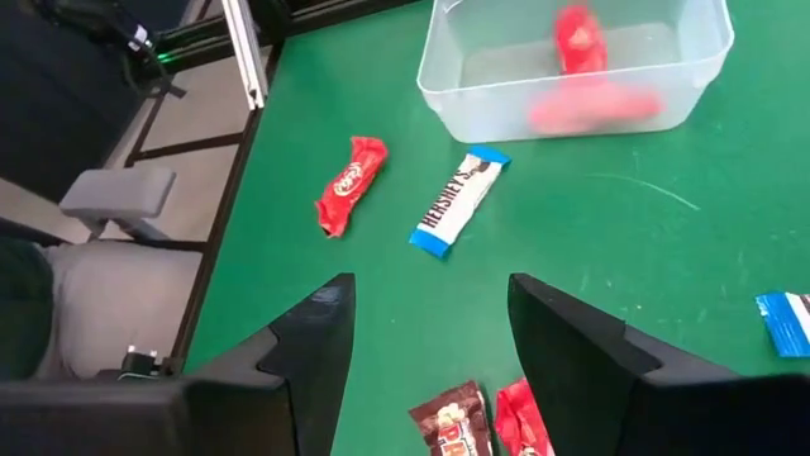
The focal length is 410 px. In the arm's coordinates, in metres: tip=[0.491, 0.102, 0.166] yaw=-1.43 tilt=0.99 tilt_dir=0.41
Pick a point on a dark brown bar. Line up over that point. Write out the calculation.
Dark brown bar: at (452, 426)
Spot straight below the gripper: (519, 395)
Gap right in the image ≈ -0.038 m
Gap up in the image ≈ -0.013 m
Image right, in the arm's axes = (cos(yaw), sin(yaw)) = (cos(-1.43), sin(-1.43)) = (0.140, -0.990)
Image up, in the arm's axes = (-sin(yaw), cos(yaw)) = (0.990, 0.140)
Move = gap right × image right + gap up × image up = -0.038 × (0.140, -0.990) + (-0.013) × (0.990, 0.140) = (-0.018, 0.036) m
Goal = tip + move = (0.491, 0.102) + (-0.018, 0.036) = (0.473, 0.138) m
Length of the move = √((-0.018)² + 0.036²) = 0.040 m
Lined up to begin with (within 0.02 m)? 0.040 ≥ 0.02, so no
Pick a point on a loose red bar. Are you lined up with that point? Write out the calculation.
Loose red bar: at (351, 186)
Spot straight below the gripper: (519, 395)
Gap right in the image ≈ -0.109 m
Gap up in the image ≈ 0.165 m
Image right, in the arm's axes = (cos(yaw), sin(yaw)) = (cos(-1.43), sin(-1.43)) = (0.140, -0.990)
Image up, in the arm's axes = (-sin(yaw), cos(yaw)) = (0.990, 0.140)
Move = gap right × image right + gap up × image up = -0.109 × (0.140, -0.990) + 0.165 × (0.990, 0.140) = (0.148, 0.131) m
Goal = tip + move = (0.491, 0.102) + (0.148, 0.131) = (0.639, 0.233) m
Length of the move = √(0.148² + 0.131²) = 0.198 m
Lined up (within 0.02 m)? 0.198 ≥ 0.02, so no
